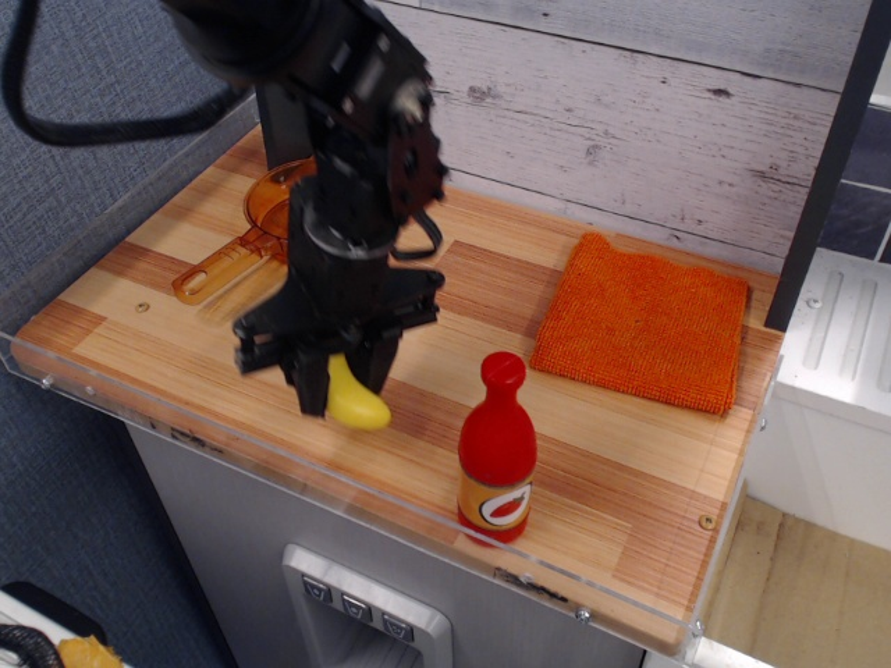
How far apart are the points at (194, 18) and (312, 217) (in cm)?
12.9
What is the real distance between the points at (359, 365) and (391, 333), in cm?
3.9
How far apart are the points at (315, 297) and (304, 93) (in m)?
0.129
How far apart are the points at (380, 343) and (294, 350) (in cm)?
4.1
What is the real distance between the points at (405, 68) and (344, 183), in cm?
5.6
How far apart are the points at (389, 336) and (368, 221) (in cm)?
7.8
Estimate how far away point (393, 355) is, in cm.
41.0
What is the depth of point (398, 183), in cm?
31.9
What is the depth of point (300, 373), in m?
0.385
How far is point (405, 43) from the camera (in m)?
0.282
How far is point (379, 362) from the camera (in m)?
0.408
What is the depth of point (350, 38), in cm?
26.3
